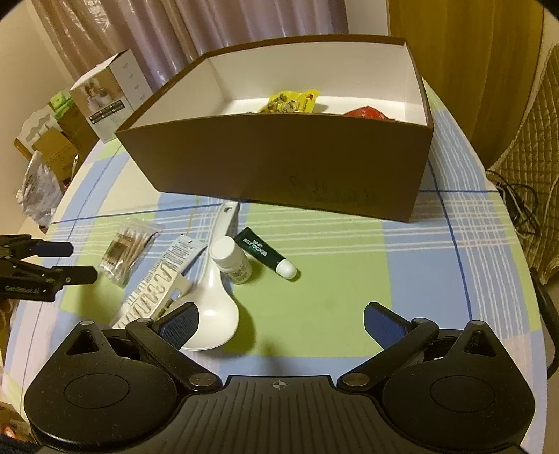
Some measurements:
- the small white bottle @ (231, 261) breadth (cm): 2.5
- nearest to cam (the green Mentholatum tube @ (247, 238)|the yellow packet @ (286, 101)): green Mentholatum tube
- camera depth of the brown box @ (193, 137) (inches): 8.8
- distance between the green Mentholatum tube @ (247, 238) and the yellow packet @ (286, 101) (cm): 24.4
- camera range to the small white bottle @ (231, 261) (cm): 21.1
